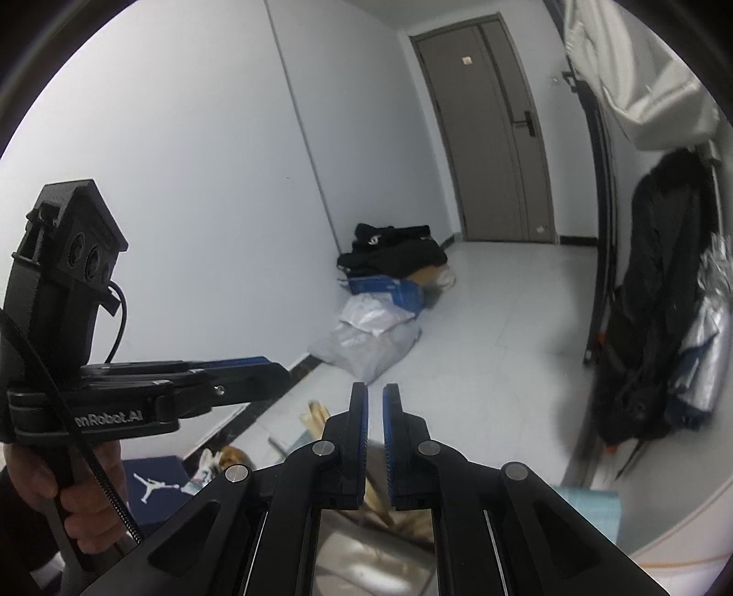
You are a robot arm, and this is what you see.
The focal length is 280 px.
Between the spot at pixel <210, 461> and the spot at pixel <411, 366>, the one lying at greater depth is the spot at pixel <411, 366>.
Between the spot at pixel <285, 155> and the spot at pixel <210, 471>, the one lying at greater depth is the spot at pixel <285, 155>.
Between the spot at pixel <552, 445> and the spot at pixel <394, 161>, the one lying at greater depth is the spot at pixel <394, 161>.
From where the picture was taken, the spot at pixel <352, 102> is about 131.0 cm away.
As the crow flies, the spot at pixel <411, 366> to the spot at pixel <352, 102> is 150.4 cm.
